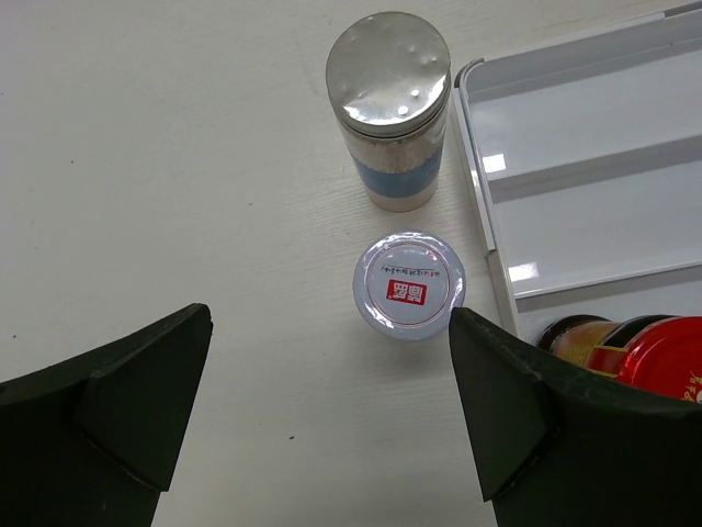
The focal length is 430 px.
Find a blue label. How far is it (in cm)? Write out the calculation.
Pixel: (406, 183)
Edge pixels: (362, 179), (438, 168)
Span in pixels = √((438 − 362)² + (179 − 168)²) = 77 px
Real span ≈ 4.9 cm
Distance = focal length × real span / span in pixels = 430 × 4.9 / 77 = 27.4 cm
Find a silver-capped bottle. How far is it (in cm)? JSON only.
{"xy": [388, 65], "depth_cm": 19.3}
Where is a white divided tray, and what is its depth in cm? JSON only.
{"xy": [578, 131], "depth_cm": 31.4}
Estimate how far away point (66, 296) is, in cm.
37.8
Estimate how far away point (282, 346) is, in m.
0.339
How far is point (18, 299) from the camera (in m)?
0.387
